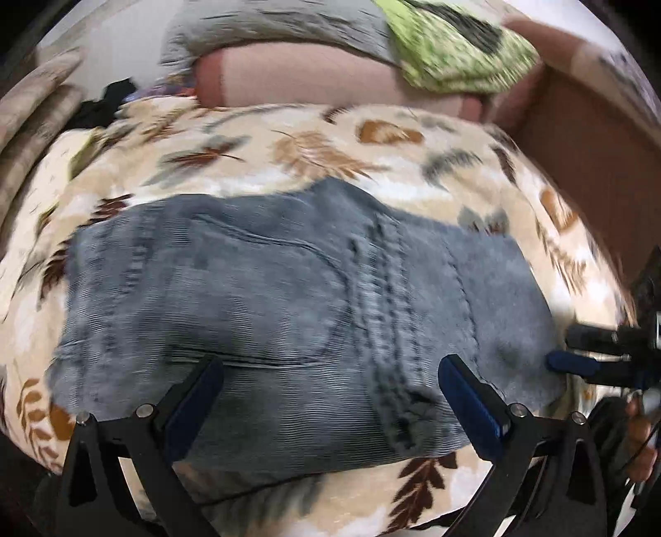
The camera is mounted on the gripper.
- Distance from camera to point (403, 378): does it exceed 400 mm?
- No
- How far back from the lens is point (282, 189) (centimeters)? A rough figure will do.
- Roughly 26 cm
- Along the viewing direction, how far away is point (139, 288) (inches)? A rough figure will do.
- Roughly 5 in
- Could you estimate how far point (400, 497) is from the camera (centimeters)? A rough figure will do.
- Roughly 12 cm
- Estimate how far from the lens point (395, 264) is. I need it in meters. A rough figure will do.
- Roughly 0.19 m
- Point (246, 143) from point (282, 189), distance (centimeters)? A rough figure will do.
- Roughly 14 cm
